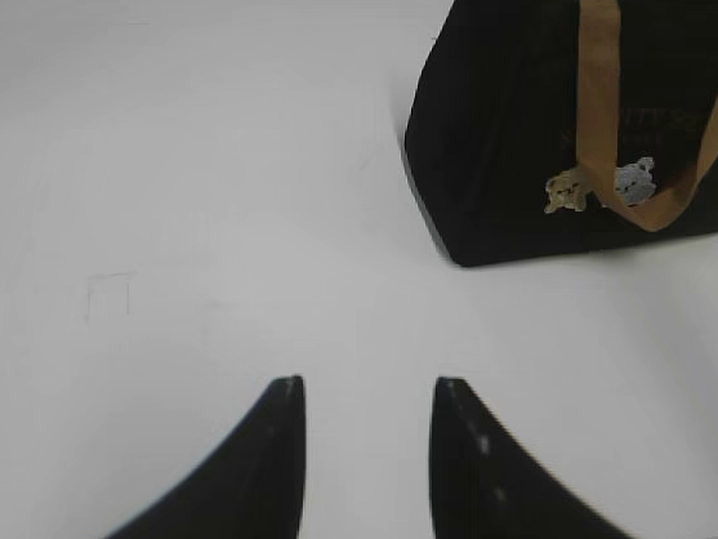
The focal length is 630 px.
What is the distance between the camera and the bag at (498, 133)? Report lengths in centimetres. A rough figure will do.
40
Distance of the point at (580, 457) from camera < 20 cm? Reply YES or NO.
NO.
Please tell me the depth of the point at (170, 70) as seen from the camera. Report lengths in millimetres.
644
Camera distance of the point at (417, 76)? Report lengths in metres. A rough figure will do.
0.65
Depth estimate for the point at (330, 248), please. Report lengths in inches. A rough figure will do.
19
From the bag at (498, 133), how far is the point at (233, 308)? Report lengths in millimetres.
214
